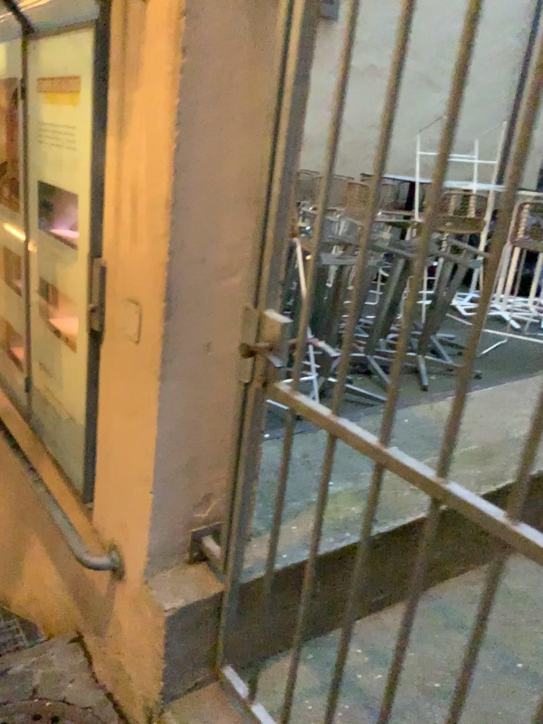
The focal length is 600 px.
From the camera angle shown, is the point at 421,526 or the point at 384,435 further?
the point at 421,526

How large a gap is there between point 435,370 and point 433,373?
0.04 metres

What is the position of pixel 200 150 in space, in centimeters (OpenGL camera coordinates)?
(-15, 43, -126)

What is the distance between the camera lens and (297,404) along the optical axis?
4.01 ft

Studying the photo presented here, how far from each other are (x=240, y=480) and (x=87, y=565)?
0.60 m

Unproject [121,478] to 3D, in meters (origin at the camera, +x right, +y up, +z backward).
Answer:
(-0.39, -0.32, -1.57)

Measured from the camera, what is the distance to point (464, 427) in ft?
8.02

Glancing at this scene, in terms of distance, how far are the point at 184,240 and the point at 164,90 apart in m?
0.30

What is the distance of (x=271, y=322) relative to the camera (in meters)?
1.26

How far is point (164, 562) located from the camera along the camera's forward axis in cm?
156

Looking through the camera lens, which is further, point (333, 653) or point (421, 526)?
point (421, 526)

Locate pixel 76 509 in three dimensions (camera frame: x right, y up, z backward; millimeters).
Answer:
(-585, -467, -1808)

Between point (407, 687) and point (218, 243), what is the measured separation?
52.1 inches

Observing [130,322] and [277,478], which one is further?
[130,322]

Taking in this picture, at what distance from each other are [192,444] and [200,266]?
453mm

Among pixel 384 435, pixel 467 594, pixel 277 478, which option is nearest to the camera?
pixel 277 478

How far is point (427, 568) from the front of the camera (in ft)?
6.81

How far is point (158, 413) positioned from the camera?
140cm

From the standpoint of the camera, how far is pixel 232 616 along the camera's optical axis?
1.58 meters

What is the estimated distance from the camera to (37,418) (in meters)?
2.16

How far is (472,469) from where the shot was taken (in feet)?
7.41

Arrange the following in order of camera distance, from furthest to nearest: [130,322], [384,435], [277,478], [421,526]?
[421,526] → [384,435] → [130,322] → [277,478]

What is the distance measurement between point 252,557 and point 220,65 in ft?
4.00
